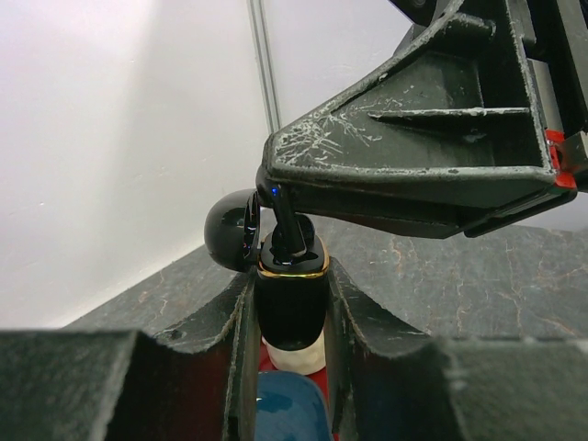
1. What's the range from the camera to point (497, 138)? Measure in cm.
11.6 cm.
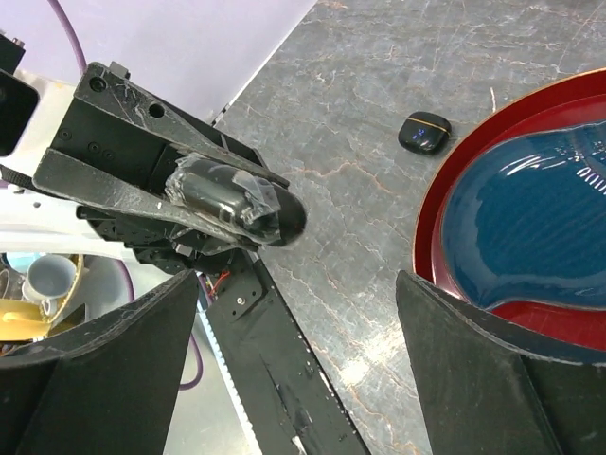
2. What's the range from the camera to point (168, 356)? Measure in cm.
11.5 cm.
